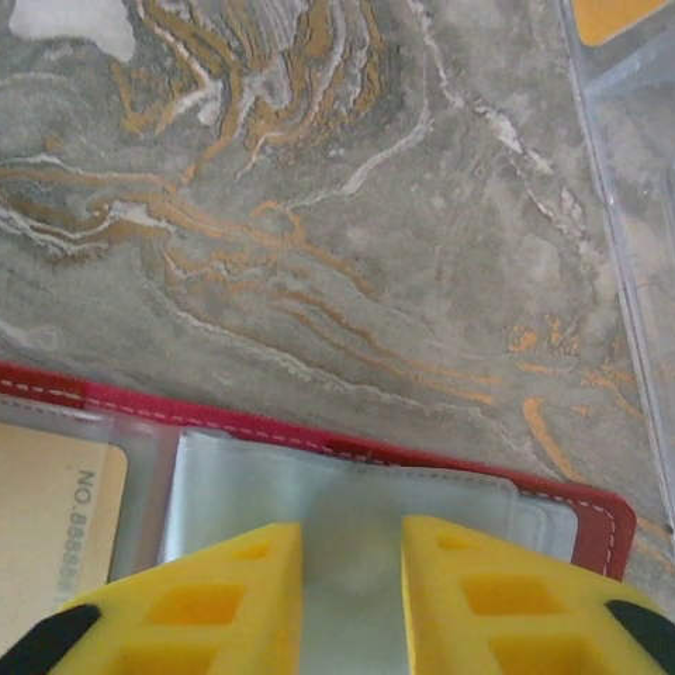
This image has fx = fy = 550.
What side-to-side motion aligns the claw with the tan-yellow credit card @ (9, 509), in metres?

0.058 to the left

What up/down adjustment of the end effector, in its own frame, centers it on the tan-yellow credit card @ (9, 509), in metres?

0.006 up

